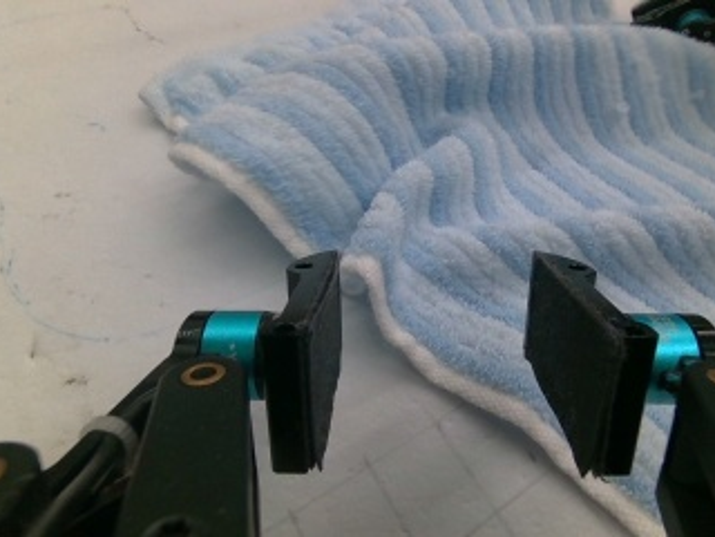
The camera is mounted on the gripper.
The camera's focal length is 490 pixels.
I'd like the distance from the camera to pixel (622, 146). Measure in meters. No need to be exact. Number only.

0.18

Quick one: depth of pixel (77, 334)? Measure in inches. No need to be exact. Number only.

5

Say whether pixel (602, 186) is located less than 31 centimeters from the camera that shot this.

yes

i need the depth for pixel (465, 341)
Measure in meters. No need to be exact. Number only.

0.11

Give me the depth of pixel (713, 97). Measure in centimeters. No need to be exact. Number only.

19

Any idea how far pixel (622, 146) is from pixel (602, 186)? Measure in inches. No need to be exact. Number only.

1

